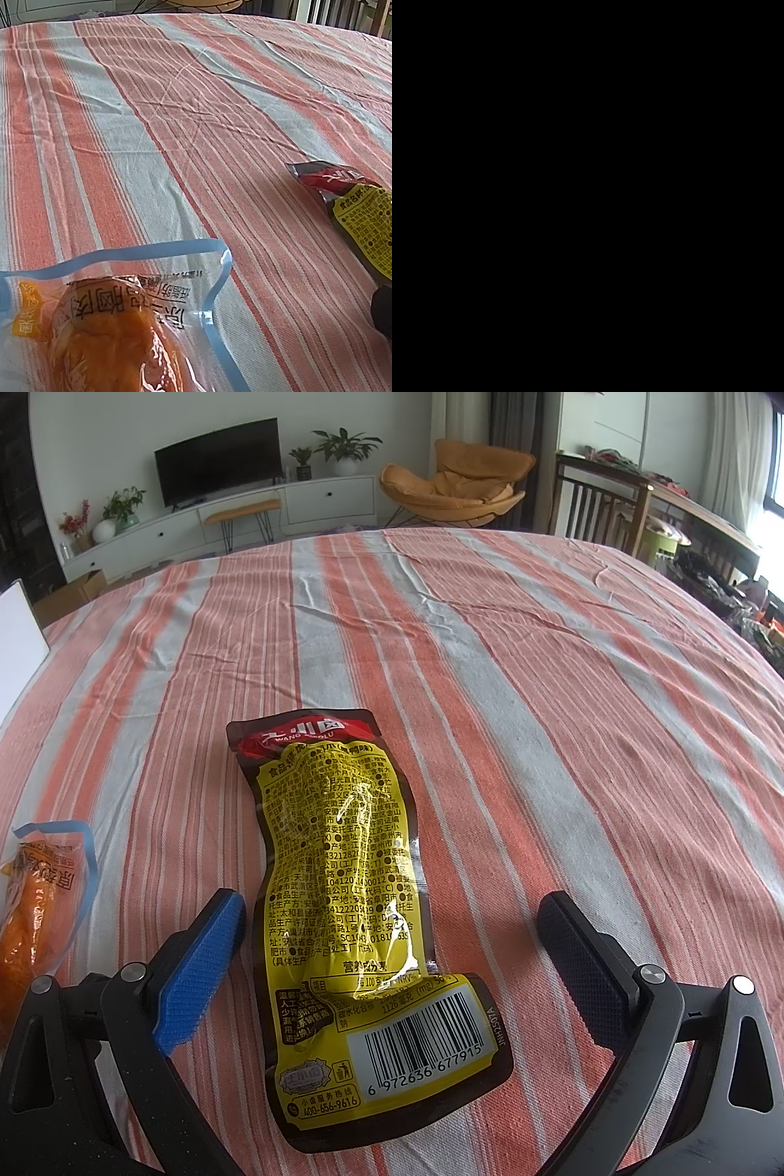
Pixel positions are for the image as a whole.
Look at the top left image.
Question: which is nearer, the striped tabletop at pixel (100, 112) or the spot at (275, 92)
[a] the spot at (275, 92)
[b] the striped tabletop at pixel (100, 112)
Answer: [b]

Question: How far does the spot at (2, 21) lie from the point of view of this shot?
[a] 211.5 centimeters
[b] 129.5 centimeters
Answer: [a]

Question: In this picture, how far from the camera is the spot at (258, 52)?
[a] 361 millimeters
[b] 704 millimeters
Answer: [a]

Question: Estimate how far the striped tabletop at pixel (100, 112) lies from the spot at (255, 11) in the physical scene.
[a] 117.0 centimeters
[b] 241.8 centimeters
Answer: [b]

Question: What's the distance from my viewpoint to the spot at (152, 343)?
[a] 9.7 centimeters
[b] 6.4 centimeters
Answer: [a]

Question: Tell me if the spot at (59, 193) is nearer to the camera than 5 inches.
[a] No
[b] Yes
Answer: [a]

